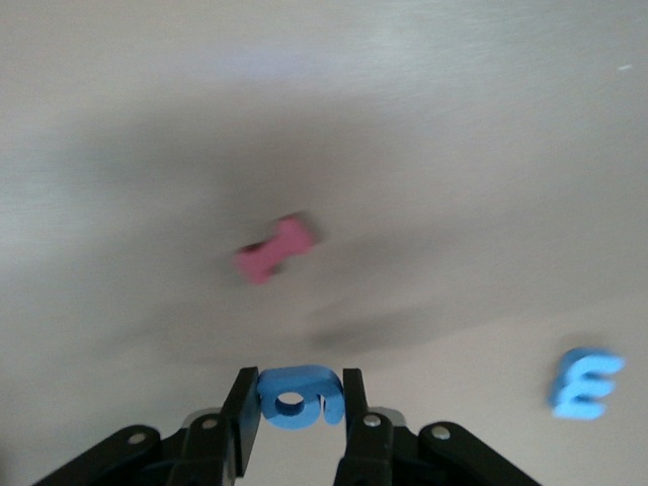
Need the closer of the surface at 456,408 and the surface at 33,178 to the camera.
the surface at 33,178
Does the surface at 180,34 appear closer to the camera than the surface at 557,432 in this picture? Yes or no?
yes
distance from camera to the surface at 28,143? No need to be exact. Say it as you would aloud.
fifteen centimetres
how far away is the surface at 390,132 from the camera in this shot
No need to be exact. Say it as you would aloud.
fifteen centimetres
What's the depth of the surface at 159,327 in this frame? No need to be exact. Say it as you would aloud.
eighteen centimetres
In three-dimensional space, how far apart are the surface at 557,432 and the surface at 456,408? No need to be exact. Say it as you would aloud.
six centimetres
